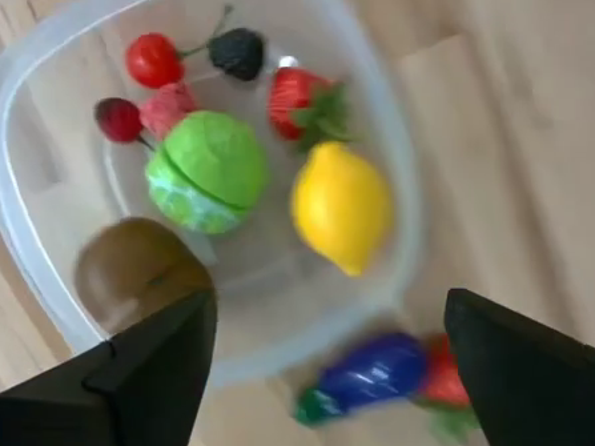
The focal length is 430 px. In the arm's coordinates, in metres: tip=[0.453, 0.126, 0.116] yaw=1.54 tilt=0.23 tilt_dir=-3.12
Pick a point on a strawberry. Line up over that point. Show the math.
Strawberry: at (301, 101)
Spot straight below the gripper: (328, 259)
Offset right in the image ≈ -0.011 m
Offset up in the image ≈ 0.068 m
Image right, in the arm's axes = (cos(yaw), sin(yaw)) = (cos(1.54), sin(1.54)) = (0.031, 1.000)
Image up, in the arm's axes = (-sin(yaw), cos(yaw)) = (-1.000, 0.031)
Move = offset right * image right + offset up * image up = -0.011 * (0.031, 1.000) + 0.068 * (-1.000, 0.031) = (-0.068, -0.009) m
Goal = tip + move = (0.453, 0.126) + (-0.068, -0.009) = (0.385, 0.117) m
Distance to move = sqrt((-0.068)^2 + (-0.009)^2) = 0.069 m
Lined up before the move (within 0.02 m)? 0.069 >= 0.02, so no
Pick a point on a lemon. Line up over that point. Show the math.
Lemon: at (341, 204)
Spot straight below the gripper: (328, 259)
Offset right in the image ≈ 0.005 m
Offset up in the image ≈ 0.023 m
Image right, in the arm's axes = (cos(yaw), sin(yaw)) = (cos(1.54), sin(1.54)) = (0.031, 1.000)
Image up, in the arm's axes = (-sin(yaw), cos(yaw)) = (-1.000, 0.031)
Move = offset right * image right + offset up * image up = 0.005 * (0.031, 1.000) + 0.023 * (-1.000, 0.031) = (-0.023, 0.006) m
Goal = tip + move = (0.453, 0.126) + (-0.023, 0.006) = (0.430, 0.132) m
Distance to move = sqrt((-0.023)^2 + 0.006^2) = 0.024 m
Lined up before the move (within 0.02 m)? 0.024 >= 0.02, so no
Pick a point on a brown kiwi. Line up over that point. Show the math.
Brown kiwi: at (139, 270)
Spot straight below the gripper: (328, 259)
Offset right in the image ≈ -0.081 m
Offset up in the image ≈ -0.004 m
Image right, in the arm's axes = (cos(yaw), sin(yaw)) = (cos(1.54), sin(1.54)) = (0.031, 1.000)
Image up, in the arm's axes = (-sin(yaw), cos(yaw)) = (-1.000, 0.031)
Move = offset right * image right + offset up * image up = -0.081 * (0.031, 1.000) + (-0.004) * (-1.000, 0.031) = (0.001, -0.081) m
Goal = tip + move = (0.453, 0.126) + (0.001, -0.081) = (0.454, 0.045) m
Distance to move = sqrt(0.001^2 + (-0.081)^2) = 0.081 m
Lined up before the move (within 0.02 m)? 0.081 >= 0.02, so no
